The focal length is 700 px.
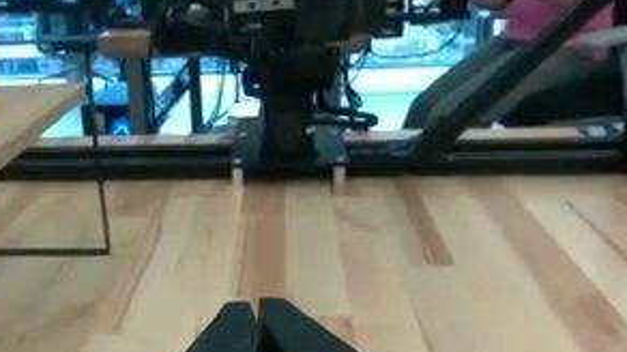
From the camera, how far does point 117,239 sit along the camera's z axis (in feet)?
1.963

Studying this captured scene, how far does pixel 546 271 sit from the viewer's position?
0.559 m

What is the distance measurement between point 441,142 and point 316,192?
0.145 meters

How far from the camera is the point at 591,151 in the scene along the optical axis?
0.794 meters

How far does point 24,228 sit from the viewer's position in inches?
24.24

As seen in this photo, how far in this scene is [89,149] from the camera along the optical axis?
787 mm

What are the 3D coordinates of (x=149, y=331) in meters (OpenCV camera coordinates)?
(-0.111, 0.105, 0.454)

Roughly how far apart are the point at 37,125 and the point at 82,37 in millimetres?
4123

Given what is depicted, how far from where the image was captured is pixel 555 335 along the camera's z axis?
1.542 ft

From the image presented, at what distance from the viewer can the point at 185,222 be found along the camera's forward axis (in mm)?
639

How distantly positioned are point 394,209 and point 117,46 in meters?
1.513

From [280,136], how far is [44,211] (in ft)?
0.850

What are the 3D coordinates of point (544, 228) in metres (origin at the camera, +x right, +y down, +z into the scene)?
(0.193, 0.046, 0.638)

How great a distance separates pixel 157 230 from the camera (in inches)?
24.25

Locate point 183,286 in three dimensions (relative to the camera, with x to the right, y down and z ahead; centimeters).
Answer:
(-9.9, 8.4, 51.7)

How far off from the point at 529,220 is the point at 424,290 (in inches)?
7.10

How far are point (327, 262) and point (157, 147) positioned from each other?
1.058 ft

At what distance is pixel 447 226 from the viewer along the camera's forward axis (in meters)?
0.639
